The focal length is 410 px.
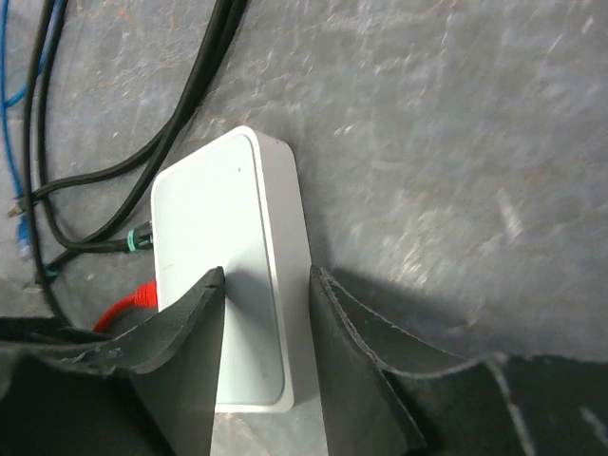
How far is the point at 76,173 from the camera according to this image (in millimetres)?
295

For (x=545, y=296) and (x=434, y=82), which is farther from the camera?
(x=434, y=82)

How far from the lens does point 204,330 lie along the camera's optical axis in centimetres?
9.8

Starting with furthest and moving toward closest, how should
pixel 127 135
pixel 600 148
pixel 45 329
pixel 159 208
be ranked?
pixel 127 135 > pixel 45 329 > pixel 159 208 > pixel 600 148

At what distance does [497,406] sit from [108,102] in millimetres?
302

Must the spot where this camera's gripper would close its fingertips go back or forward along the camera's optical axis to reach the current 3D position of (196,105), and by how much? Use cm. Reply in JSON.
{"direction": "forward", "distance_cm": 6.2}

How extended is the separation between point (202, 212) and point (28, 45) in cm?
38.9

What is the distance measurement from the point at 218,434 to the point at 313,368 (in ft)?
0.23

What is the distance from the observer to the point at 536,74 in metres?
0.12

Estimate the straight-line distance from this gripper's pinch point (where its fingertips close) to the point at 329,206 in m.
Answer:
0.04

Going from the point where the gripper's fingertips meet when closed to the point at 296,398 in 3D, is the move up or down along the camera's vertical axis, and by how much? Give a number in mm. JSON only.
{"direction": "down", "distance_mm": 37}

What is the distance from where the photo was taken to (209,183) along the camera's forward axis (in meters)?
0.16

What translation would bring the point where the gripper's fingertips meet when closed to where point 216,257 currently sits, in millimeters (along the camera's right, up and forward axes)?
(-21, 6, 6)

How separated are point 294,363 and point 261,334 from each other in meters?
0.01

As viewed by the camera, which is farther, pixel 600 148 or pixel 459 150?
pixel 459 150

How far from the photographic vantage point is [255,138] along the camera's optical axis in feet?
0.49

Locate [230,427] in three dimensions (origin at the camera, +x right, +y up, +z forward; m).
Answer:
(-0.032, -0.086, 0.174)

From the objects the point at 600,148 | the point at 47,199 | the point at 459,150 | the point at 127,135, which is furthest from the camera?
the point at 47,199

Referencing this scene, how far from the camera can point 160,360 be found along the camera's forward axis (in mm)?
66

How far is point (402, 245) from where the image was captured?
137 mm

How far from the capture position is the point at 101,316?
24.4cm

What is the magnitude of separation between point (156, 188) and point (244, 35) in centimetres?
8.4

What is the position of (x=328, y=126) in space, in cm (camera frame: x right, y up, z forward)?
(0.9, 3.9, 15.9)

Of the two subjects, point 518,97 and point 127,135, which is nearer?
point 518,97

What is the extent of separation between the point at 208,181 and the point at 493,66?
10.4 centimetres

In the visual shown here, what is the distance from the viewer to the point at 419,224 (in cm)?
13.4

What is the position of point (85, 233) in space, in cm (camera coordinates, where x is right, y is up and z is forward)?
(-15.4, -0.4, 27.7)
